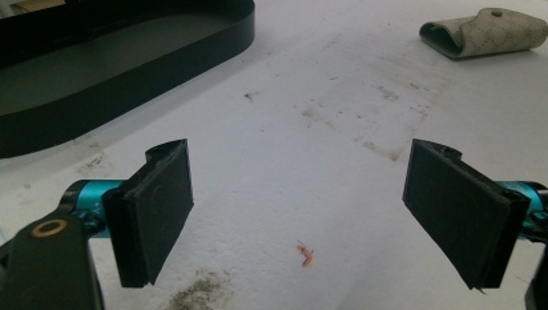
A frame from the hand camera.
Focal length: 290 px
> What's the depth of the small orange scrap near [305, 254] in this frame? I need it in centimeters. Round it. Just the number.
14
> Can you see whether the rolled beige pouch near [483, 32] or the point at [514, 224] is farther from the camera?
rolled beige pouch near [483, 32]
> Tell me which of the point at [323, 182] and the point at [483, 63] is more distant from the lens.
point at [483, 63]
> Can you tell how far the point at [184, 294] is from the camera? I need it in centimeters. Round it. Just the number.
13
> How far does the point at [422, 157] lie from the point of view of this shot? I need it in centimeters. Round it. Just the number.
9
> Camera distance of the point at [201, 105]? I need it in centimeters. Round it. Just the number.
22
